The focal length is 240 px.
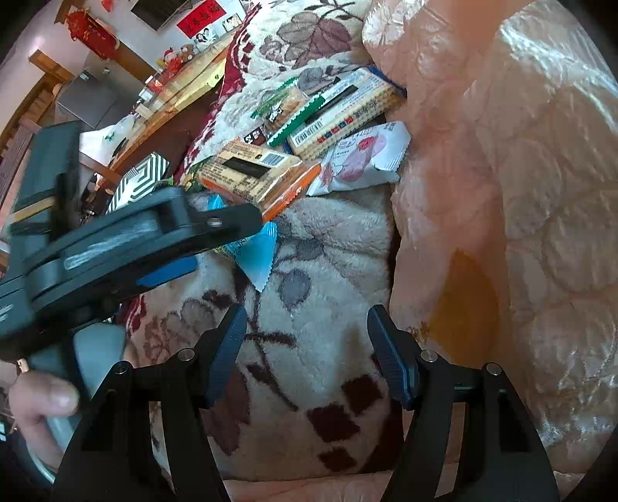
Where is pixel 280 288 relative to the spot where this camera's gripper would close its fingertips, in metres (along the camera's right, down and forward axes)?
(-0.019, -0.011, 0.039)

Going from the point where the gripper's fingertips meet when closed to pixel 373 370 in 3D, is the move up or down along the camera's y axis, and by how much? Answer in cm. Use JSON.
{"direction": "down", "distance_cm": 3.6}

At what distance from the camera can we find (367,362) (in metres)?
0.133

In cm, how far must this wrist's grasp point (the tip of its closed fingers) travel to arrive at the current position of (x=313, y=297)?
2.9

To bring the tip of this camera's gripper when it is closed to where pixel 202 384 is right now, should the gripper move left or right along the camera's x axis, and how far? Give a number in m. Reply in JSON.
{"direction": "left", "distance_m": 0.035}

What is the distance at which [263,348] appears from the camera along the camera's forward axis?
159 millimetres

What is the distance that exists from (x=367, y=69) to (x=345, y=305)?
0.210m

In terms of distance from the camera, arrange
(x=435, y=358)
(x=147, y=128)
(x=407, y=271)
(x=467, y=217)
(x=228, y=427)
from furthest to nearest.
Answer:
1. (x=147, y=128)
2. (x=228, y=427)
3. (x=407, y=271)
4. (x=467, y=217)
5. (x=435, y=358)

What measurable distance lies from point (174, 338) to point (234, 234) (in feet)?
0.513

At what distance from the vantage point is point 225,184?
7.30 inches

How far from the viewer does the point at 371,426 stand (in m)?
0.117

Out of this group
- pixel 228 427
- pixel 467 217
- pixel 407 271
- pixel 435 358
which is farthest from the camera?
pixel 228 427

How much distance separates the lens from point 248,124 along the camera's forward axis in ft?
0.872

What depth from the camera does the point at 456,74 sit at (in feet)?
0.289

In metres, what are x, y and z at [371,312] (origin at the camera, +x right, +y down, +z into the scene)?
(0.031, 0.028, 0.108)

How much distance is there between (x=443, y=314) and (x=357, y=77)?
20.6cm

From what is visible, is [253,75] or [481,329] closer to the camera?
[481,329]

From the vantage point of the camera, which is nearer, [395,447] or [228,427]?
[395,447]

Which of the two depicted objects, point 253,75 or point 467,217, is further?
point 253,75

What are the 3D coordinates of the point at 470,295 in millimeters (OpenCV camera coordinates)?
(81, 21, 96)

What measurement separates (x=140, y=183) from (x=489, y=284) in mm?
422

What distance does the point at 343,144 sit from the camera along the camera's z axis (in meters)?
0.168

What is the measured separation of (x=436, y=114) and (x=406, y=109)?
0.037 metres

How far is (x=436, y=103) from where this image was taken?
0.374ft

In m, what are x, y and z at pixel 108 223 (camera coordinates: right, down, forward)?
(-0.069, -0.010, 0.062)

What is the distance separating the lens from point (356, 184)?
5.99 inches

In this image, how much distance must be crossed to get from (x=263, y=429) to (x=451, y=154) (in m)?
0.226
